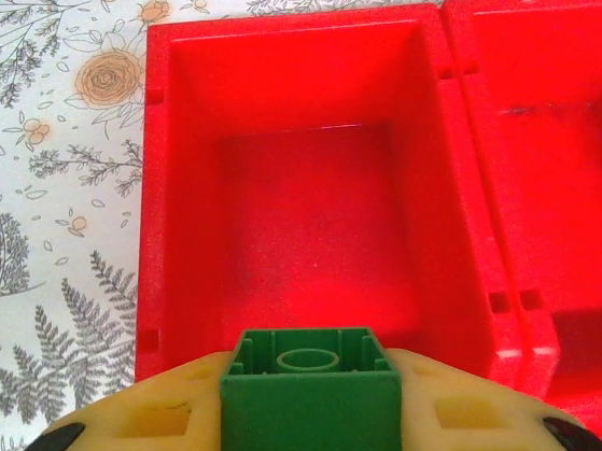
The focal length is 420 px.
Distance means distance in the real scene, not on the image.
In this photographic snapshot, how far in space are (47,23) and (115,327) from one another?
0.672ft

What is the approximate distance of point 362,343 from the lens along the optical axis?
3.80 inches

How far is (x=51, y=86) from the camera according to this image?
0.255 meters

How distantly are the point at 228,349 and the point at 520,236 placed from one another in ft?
0.455

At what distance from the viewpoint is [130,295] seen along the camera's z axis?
0.709ft

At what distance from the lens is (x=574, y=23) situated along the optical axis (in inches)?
6.91

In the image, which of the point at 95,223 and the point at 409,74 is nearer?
the point at 409,74

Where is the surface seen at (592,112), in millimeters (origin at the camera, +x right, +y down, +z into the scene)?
(168, -65, 236)

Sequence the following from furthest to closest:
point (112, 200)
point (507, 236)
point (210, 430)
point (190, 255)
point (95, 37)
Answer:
point (95, 37) → point (112, 200) → point (190, 255) → point (507, 236) → point (210, 430)

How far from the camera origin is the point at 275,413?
0.230ft

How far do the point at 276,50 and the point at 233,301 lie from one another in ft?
0.392

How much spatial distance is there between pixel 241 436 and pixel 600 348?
0.203m

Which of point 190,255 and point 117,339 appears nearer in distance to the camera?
point 190,255

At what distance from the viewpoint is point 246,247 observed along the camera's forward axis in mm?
218

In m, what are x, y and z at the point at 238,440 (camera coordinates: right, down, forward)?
(-0.010, 0.036, 0.070)

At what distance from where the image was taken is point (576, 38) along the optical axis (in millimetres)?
184

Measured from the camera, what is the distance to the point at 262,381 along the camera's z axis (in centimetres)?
7.0

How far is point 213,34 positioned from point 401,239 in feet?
0.426

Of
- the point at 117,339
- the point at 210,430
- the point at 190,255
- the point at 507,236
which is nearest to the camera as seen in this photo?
the point at 210,430

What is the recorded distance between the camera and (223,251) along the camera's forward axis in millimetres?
218

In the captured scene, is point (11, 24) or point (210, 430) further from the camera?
point (11, 24)

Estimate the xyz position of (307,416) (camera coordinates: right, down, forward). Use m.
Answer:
(0.001, 0.032, 0.070)

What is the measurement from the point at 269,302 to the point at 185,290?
0.201 feet
